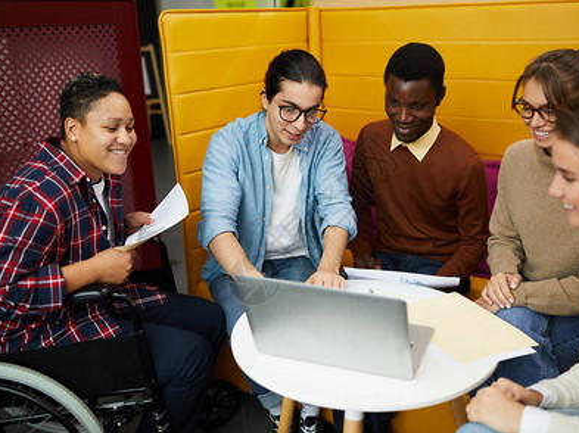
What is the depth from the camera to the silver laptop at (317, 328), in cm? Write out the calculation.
Opposite edges: (240, 300), (418, 329)
Actual span across the line of sight ≈ 36.8 cm
Span in the image = sqrt((418 - 240)^2 + (329 - 300)^2) = 180 px
Focal length ≈ 600 px
Depth = focal length * actual span / span in the image = 600 * 36.8 / 180 = 122.7 cm
